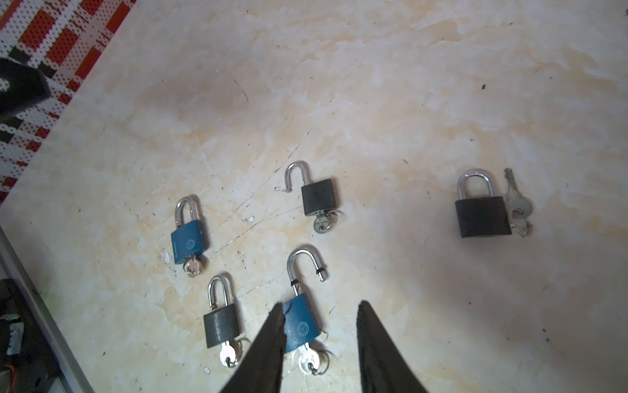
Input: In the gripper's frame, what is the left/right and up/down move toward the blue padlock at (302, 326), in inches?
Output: left: 0.5 inches, then down: 3.6 inches
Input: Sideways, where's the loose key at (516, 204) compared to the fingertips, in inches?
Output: right: 6.2 inches
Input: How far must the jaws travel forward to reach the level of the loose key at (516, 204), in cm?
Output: 8.6 centimetres
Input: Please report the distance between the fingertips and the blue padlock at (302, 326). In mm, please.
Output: 109 millimetres
